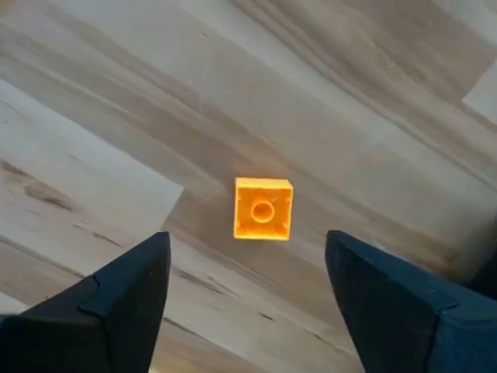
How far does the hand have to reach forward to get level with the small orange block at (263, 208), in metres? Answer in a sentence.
The forward offset of the small orange block at (263, 208) from the gripper's fingertips along the gripper's axis is 0.081 m.

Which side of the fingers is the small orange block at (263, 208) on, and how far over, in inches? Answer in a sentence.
For the fingers to line up with the small orange block at (263, 208), the hand should shift 0.6 in to the right.

